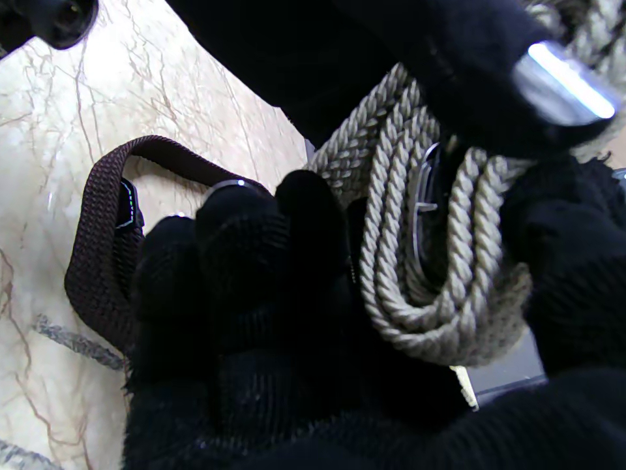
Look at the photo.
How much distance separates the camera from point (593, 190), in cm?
About 7.2 cm.
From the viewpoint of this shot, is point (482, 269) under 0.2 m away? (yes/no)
Yes.
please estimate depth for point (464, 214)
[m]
About 0.081 m.
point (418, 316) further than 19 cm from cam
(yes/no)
No.
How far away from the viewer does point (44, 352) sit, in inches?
About 7.1 in.
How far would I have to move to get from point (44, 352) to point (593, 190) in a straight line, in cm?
About 22.9 cm.
